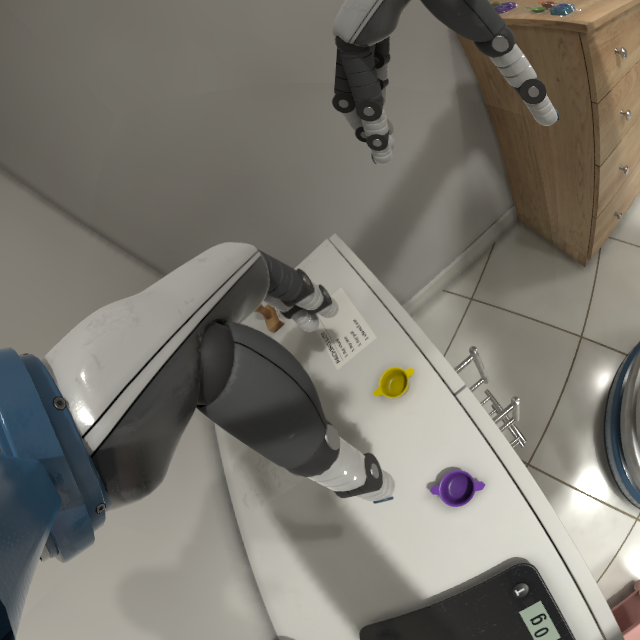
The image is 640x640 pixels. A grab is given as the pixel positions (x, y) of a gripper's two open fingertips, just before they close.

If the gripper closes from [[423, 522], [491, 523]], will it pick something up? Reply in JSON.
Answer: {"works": false, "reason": "misses"}

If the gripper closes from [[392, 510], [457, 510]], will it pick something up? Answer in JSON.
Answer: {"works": false, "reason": "finger_hits_object"}

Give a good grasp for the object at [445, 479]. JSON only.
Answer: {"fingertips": [[451, 462], [467, 513]]}

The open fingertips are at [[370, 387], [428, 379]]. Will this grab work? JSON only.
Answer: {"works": true}

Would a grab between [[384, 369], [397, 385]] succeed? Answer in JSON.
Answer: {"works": true}

